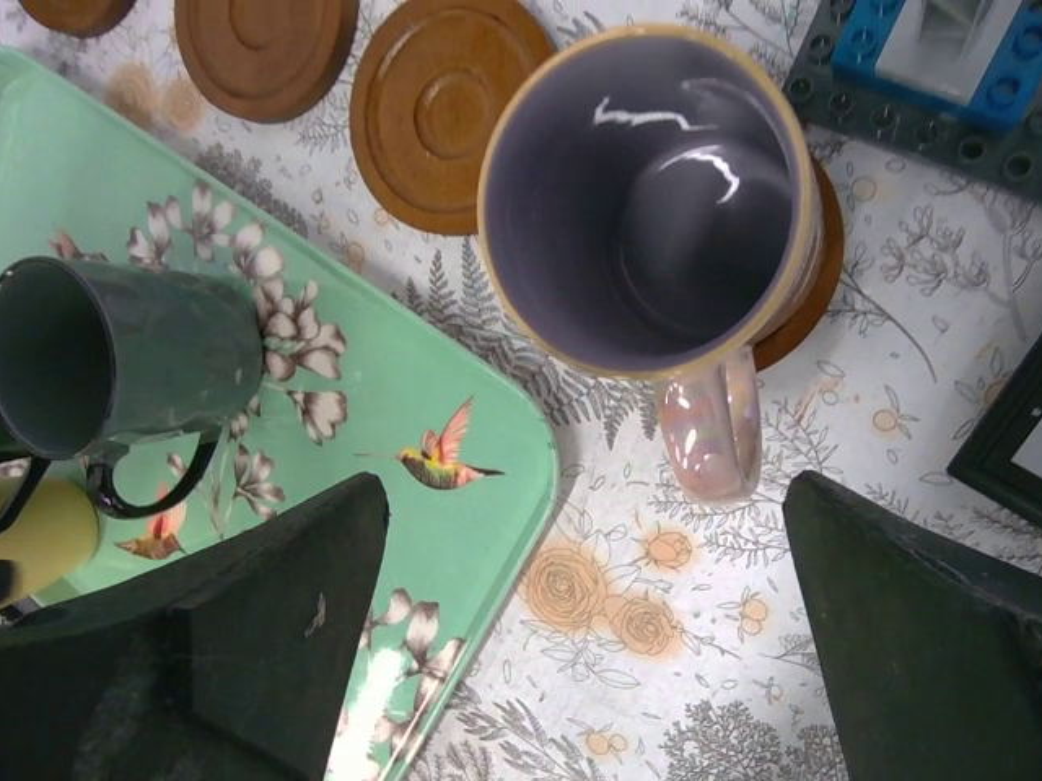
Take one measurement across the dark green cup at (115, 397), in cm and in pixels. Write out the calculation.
True span ≈ 11.1 cm
Opposite edges: (101, 510), (132, 267)
Span in pixels = √((132 - 101)² + (510 - 267)²) = 245 px
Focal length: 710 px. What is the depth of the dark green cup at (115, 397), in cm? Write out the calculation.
Distance = focal length × true span / span in pixels = 710 × 11.1 / 245 = 32.2 cm
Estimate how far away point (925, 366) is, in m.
0.268
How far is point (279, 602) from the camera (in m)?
0.098
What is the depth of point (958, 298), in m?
0.261
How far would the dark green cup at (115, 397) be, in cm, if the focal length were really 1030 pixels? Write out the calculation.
Distance = focal length × true span / span in pixels = 1030 × 11.1 / 245 = 46.7 cm
